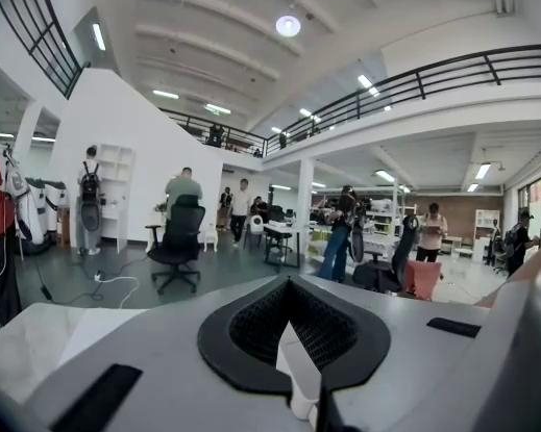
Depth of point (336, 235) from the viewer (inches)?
~83.1 inches
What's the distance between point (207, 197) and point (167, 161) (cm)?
~112.5 centimetres
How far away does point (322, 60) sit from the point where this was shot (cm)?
~304.3 centimetres
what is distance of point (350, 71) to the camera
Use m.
~3.584 metres
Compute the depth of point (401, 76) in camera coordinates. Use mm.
~1582 millimetres
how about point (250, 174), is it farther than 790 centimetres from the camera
No
